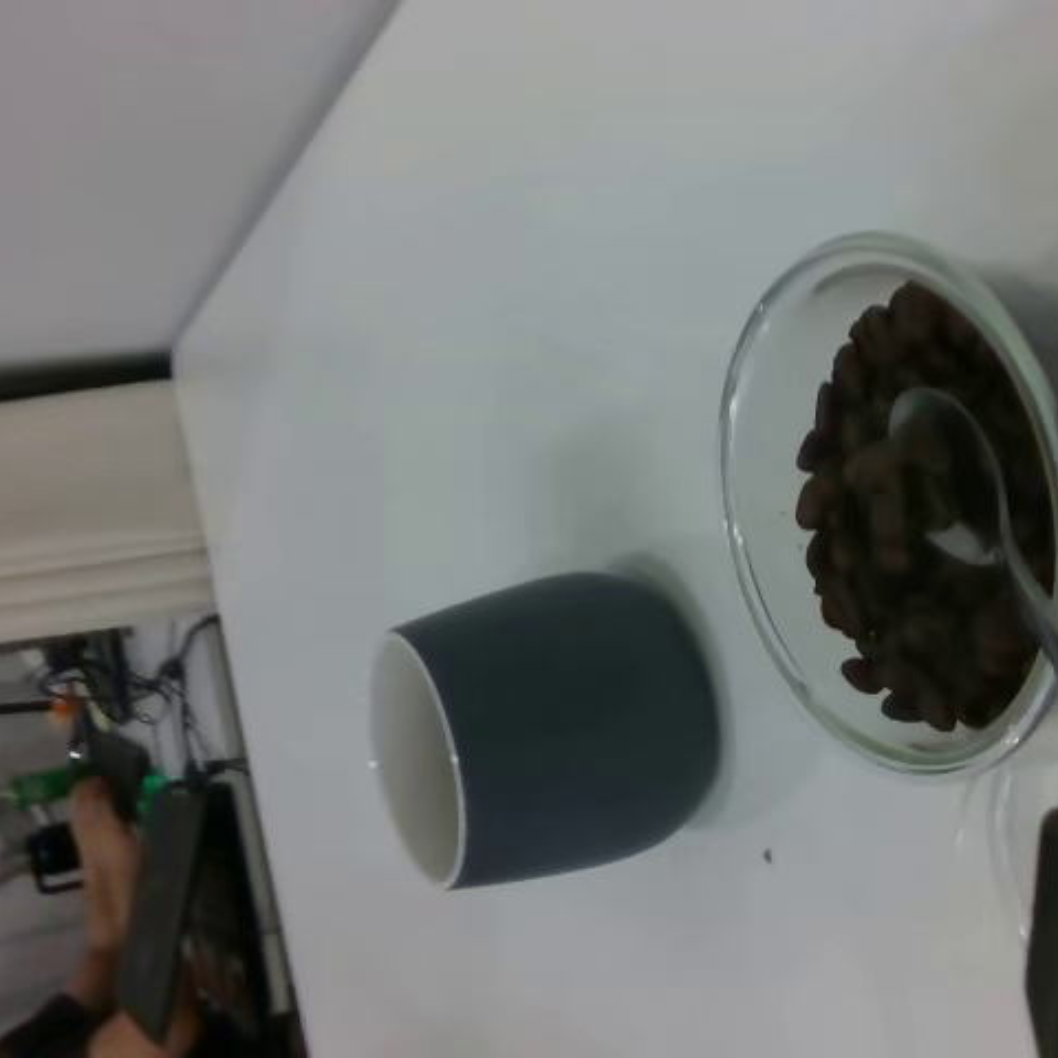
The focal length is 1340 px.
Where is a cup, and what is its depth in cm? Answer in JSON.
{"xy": [545, 726], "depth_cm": 37.4}
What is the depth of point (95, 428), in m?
0.957
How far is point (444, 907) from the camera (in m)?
0.659
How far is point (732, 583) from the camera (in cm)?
39.2
